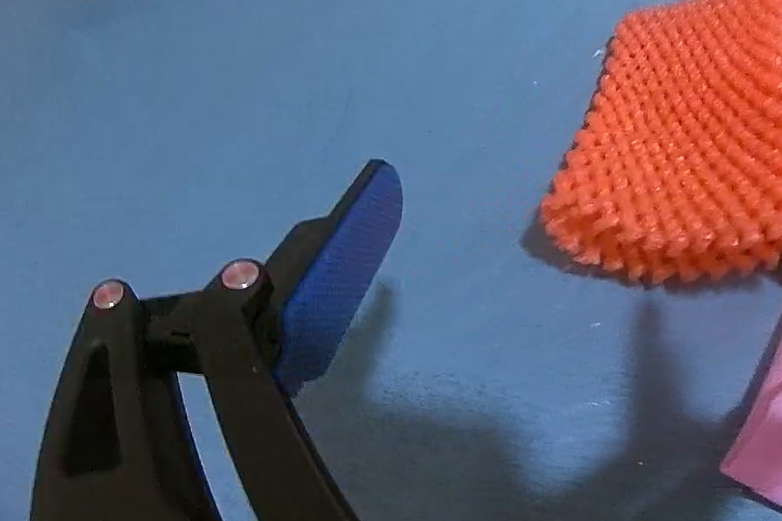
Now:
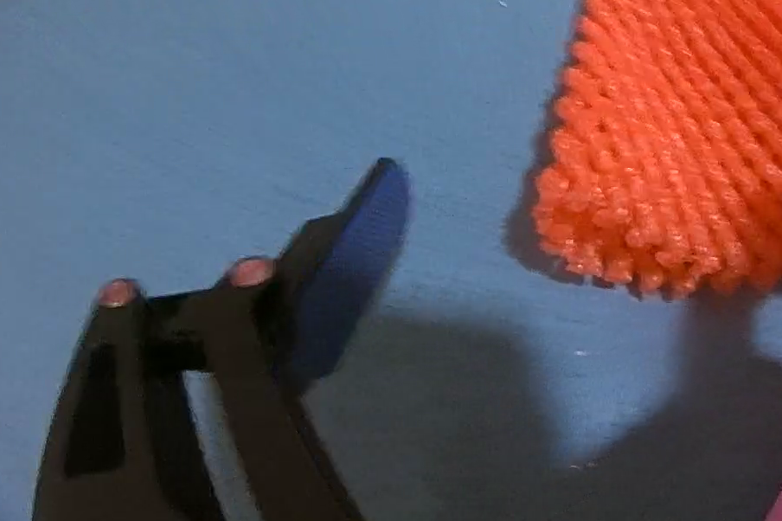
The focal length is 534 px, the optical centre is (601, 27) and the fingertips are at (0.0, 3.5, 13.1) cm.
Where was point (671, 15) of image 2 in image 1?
[661, 88]
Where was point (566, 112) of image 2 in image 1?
[577, 155]
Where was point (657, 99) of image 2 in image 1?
[646, 148]
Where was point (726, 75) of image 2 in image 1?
[697, 131]
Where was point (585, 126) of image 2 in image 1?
[591, 163]
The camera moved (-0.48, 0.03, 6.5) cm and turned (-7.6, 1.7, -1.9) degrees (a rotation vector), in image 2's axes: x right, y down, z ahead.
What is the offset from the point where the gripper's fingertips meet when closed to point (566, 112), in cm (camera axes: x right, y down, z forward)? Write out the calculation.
Match in image 1: (577, 155)
Lens distortion: too large to triangulate
Depth ≈ 14.3 cm
Right of the camera = (x - centre x) * depth / focal length = (566 - 601) * 14.3 / 534 = -0.9 cm
Down from the camera = (y - centre y) * depth / focal length = (112 - 27) * 14.3 / 534 = 2.3 cm
From the fingertips = (right, down, depth) - fingertips = (-0.9, 2.3, 14.3) - (0.0, 3.5, 13.1) = (-0.9, -1.2, 1.2) cm
Would closing now pinch that exact spot? no
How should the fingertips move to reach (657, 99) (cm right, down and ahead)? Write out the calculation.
Match in image 1: (646, 148)
Lens distortion: small
With the camera's turn undone = (646, 148) rotated by (7.6, -1.7, 1.9) degrees = (627, 76)
Disparity in x = 627 - 657 = -30 px
Pixels from centre = 627 - 601 = 26 px
Depth = (focal length * move right - pixels from centre * move ahead) / disparity = (534 * (-0.48) - 26 * 6.5) / (-30) = (-256.32 - 169) / (-30) = -425.32 / (-30) = 14.2 cm
Right of the camera = (x - centre x) * depth / focal length = (657 - 601) * 14.2 / 534 = 1.5 cm
Down from the camera = (y - centre y) * depth / focal length = (99 - 27) * 14.2 / 534 = 1.9 cm
From the fingertips = (right, down, depth) - fingertips = (1.5, 1.9, 14.2) - (0.0, 3.5, 13.1) = (1.5, -1.6, 1.1) cm
Would closing now pinch that exact spot? maybe
